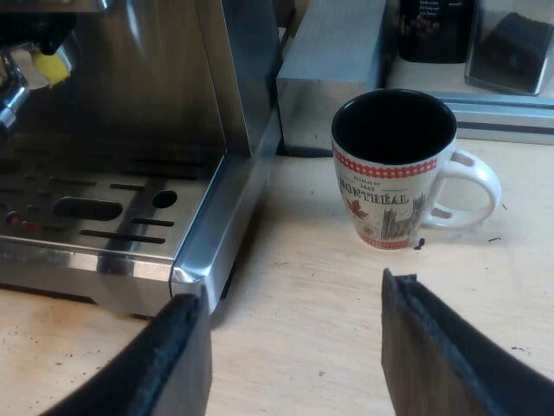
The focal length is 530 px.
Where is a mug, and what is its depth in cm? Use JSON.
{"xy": [394, 169], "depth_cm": 33.4}
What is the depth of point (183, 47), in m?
0.370
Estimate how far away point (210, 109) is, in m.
0.404
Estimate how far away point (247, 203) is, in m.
0.410
